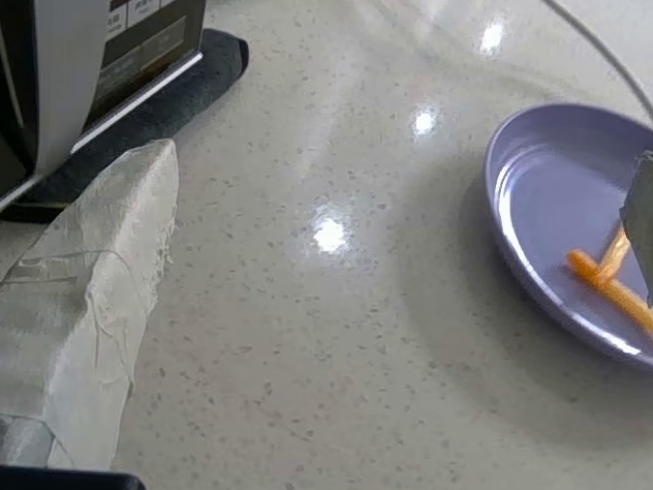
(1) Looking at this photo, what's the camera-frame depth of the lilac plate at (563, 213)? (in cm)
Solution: 42.2cm
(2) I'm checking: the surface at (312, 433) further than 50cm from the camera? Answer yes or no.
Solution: no
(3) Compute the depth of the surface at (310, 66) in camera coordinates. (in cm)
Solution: 45.1cm
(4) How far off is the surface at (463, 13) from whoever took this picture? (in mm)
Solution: 525mm
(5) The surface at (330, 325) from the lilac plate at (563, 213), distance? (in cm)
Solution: 18.0cm
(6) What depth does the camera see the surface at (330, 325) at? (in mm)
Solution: 342mm
